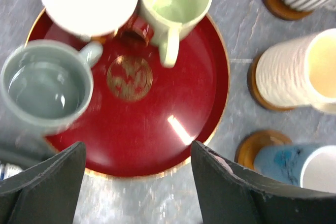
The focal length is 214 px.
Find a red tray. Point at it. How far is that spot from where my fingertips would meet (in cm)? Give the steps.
Where the fingertips would meet: at (137, 145), depth: about 14.9 cm
Red tray: at (144, 128), depth: about 33.2 cm
Ahead = object depth - fingertip depth = 33.2 - 14.9 = 18.3 cm
Right of the fingertips: about 0.9 cm
Down from the fingertips: about -0.4 cm
Total distance = sqrt(ahead^2 + right^2 + down^2) = sqrt(18.3^2 + 0.9^2 + (-0.4)^2) = 18.3 cm
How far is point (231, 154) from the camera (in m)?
0.35
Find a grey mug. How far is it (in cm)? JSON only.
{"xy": [45, 84], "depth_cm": 27.7}
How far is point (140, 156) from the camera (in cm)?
33.0
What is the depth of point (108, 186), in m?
0.33
